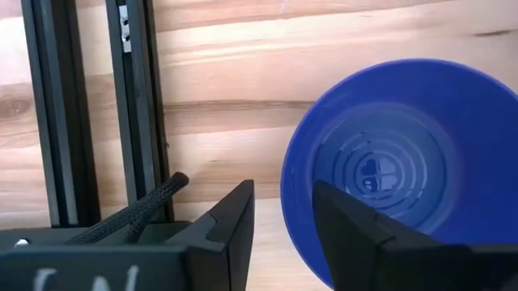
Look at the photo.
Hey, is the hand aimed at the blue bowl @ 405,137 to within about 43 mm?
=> No
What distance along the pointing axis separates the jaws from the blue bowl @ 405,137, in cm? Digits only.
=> 4.7
